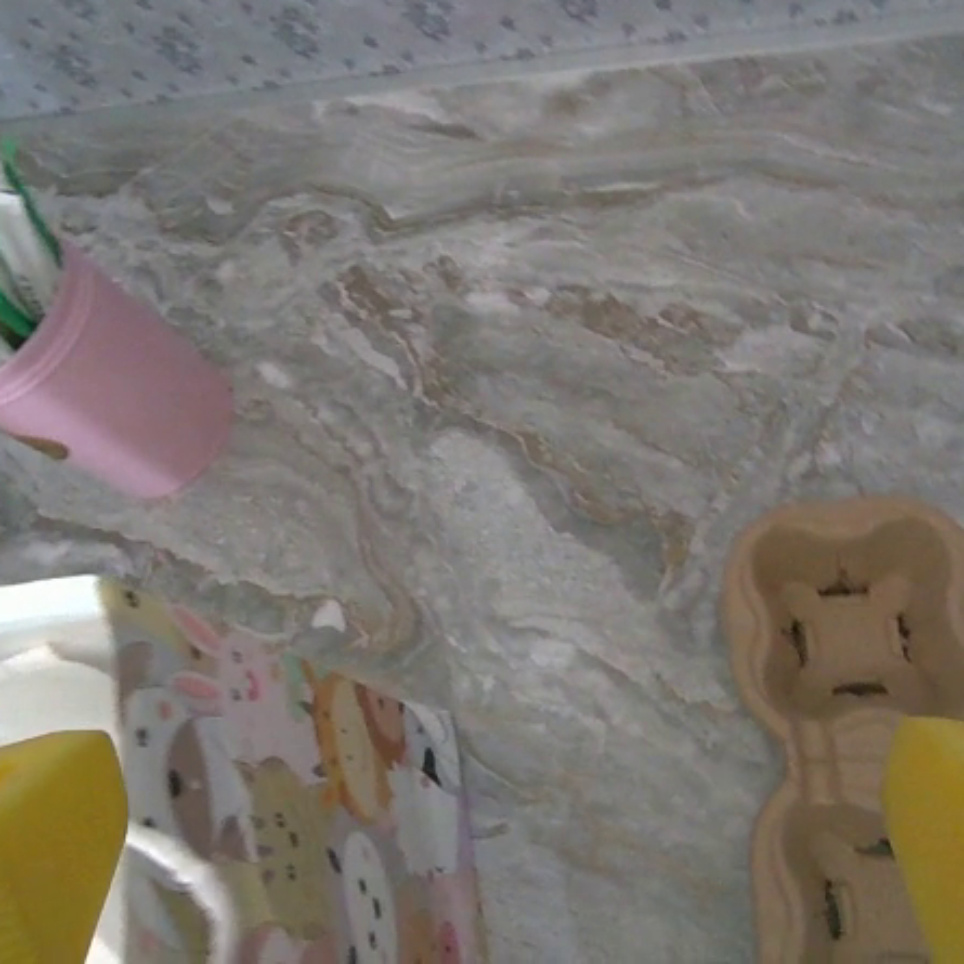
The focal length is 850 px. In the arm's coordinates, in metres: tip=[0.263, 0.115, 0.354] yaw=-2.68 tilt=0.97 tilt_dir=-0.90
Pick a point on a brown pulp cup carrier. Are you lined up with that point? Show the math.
Brown pulp cup carrier: at (861, 605)
Spot straight below the gripper: (727, 861)
Gap right in the picture ≈ 0.077 m
Gap up in the picture ≈ 0.103 m
Picture right, in the arm's axes = (cos(yaw), sin(yaw)) = (cos(-2.68), sin(-2.68)) = (-0.895, -0.445)
Picture up, in the arm's axes = (-sin(yaw), cos(yaw)) = (0.445, -0.895)
Move = gap right × picture right + gap up × picture up = 0.077 × (-0.895, -0.445) + 0.103 × (0.445, -0.895) = (-0.023, -0.126) m
Target = tip + move = (0.263, 0.115) + (-0.023, -0.126) = (0.240, -0.011) m
Distance to move = √((-0.023)² + (-0.126)²) = 0.128 m
Lined up (within 0.02 m)? 0.128 ≥ 0.02, so no
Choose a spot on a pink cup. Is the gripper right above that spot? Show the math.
Pink cup: at (109, 391)
Spot straight below the gripper: (727, 861)
Gap right in the picture ≈ -0.297 m
Gap up in the picture ≈ 0.244 m
Picture right, in the arm's axes = (cos(yaw), sin(yaw)) = (cos(-2.68), sin(-2.68)) = (-0.895, -0.445)
Picture up, in the arm's axes = (-sin(yaw), cos(yaw)) = (0.445, -0.895)
Move = gap right × picture right + gap up × picture up = -0.297 × (-0.895, -0.445) + 0.244 × (0.445, -0.895) = (0.374, -0.086) m
Target = tip + move = (0.263, 0.115) + (0.374, -0.086) = (0.637, 0.029) m
Distance to move = √(0.374² + (-0.086)²) = 0.384 m
Lined up (within 0.02 m)? 0.384 ≥ 0.02, so no
